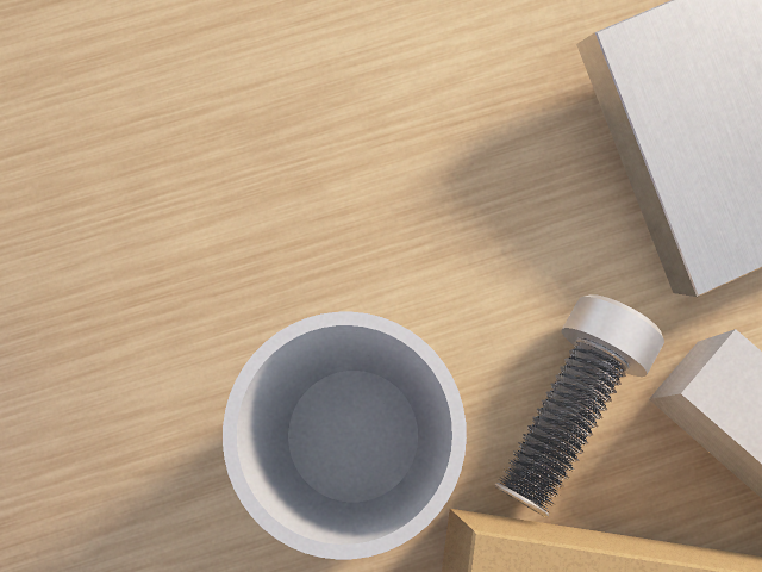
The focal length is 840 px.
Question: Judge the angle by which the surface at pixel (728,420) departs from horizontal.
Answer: about 0 deg

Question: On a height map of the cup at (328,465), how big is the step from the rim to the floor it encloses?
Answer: about 6.7 centimetres

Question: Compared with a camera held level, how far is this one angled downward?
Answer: about 79 deg

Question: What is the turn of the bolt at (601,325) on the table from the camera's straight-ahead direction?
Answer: about 32 deg

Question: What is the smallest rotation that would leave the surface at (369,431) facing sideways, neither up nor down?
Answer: about 90 deg

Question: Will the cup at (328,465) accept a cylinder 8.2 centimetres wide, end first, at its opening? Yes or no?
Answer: no

